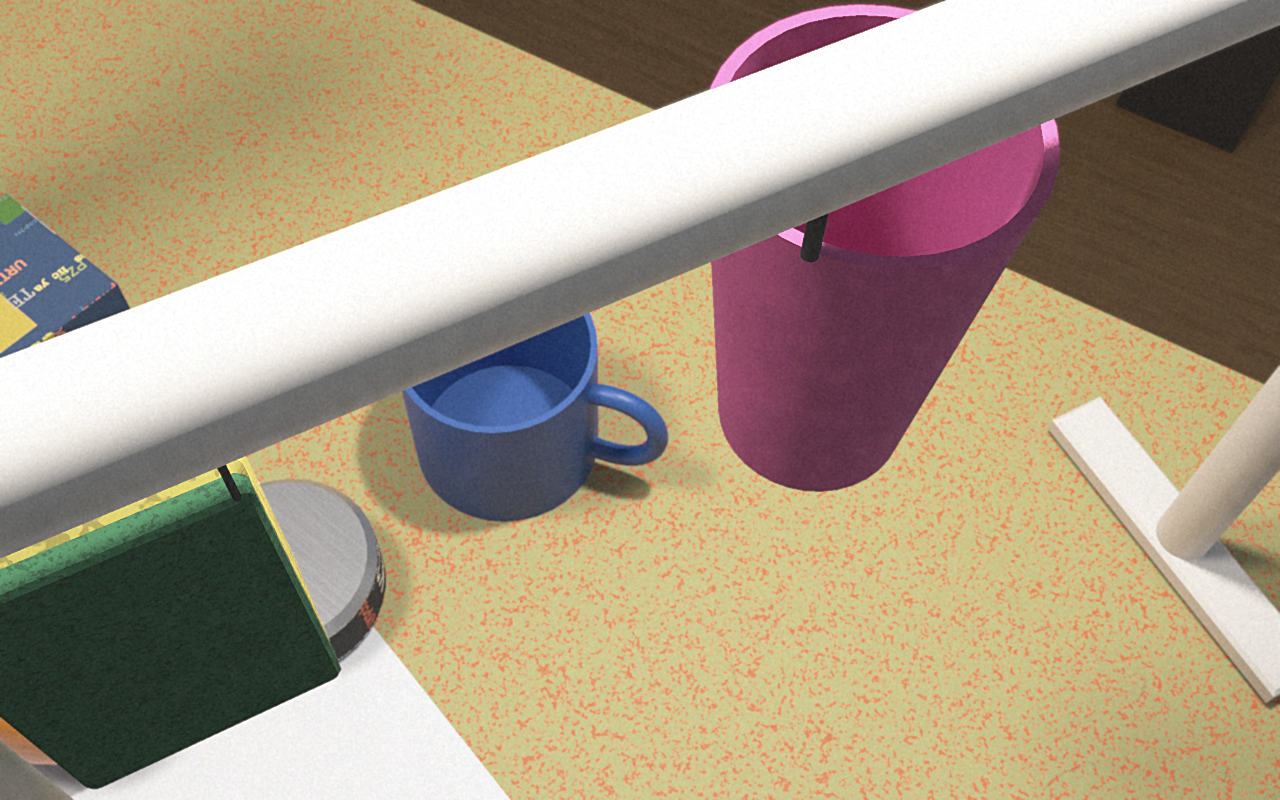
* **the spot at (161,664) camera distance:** 24.8 cm
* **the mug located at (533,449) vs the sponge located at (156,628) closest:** the sponge
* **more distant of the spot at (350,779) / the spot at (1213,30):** the spot at (350,779)
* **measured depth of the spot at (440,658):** 60.3 cm
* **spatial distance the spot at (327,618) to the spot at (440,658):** 5.8 cm
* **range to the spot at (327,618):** 57.3 cm
